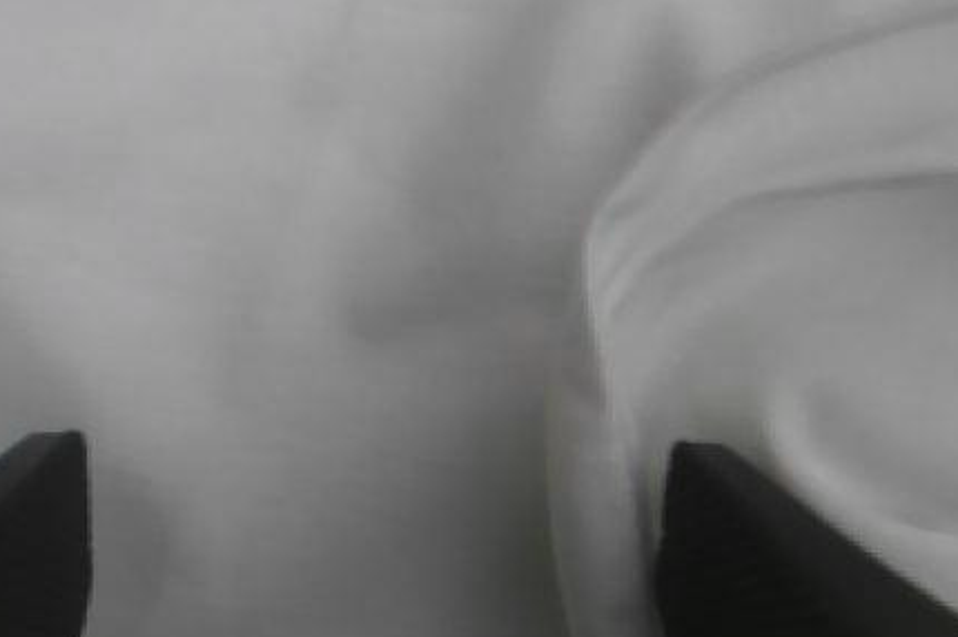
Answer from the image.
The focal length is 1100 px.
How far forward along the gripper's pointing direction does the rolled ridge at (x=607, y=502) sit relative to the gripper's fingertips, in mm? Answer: Something like 15 mm.
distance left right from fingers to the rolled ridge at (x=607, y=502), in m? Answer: 0.029 m to the right to line up with the rolled ridge at (x=607, y=502).
